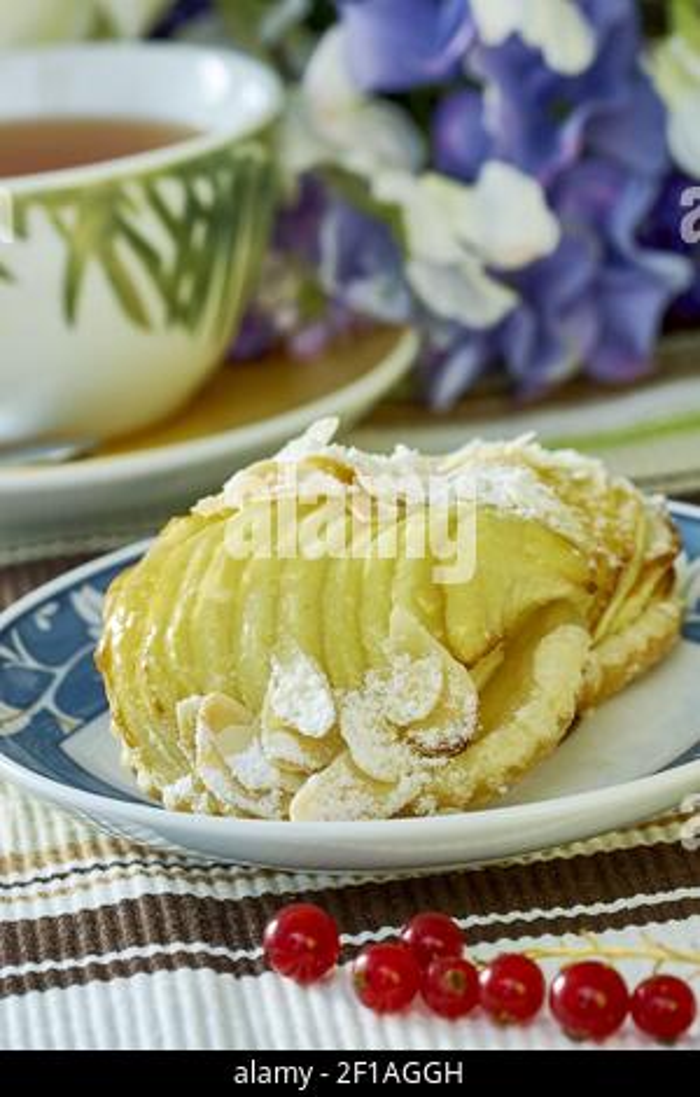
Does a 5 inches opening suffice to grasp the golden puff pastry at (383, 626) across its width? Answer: Yes
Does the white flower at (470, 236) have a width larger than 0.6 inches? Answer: Yes
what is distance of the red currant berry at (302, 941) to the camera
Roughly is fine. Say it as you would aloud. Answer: Nineteen inches
